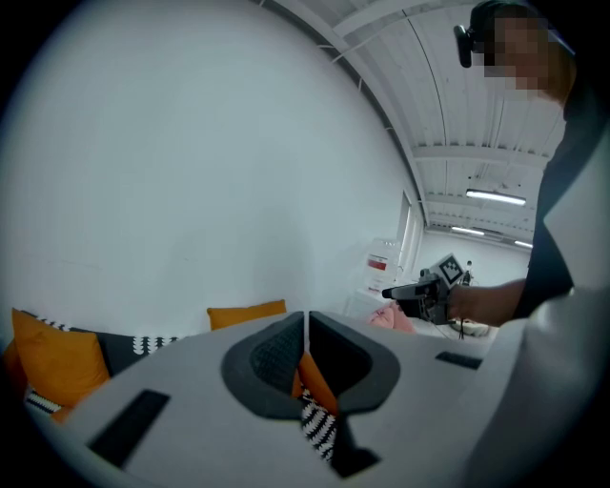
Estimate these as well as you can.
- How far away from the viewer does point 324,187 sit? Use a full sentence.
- In this image, the depth of point 324,187 is roughly 878 mm.
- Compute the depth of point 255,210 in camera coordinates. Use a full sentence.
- Measured from the camera, point 255,210 is 619 mm away.
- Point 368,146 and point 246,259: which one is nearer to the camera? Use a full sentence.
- The nearer to the camera, of point 368,146 and point 246,259, is point 246,259.
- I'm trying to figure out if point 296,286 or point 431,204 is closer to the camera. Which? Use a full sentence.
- Between point 431,204 and point 296,286, the nearer to the camera turns out to be point 296,286.
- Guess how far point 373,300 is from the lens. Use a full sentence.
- The distance between the camera and point 373,300 comes out to 1044 mm.
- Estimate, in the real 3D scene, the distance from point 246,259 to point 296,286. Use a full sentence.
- The 3D distance between point 246,259 and point 296,286 comes to 369 mm.
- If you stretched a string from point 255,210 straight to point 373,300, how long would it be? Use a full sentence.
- From point 255,210 to point 373,300 it is 1065 mm.
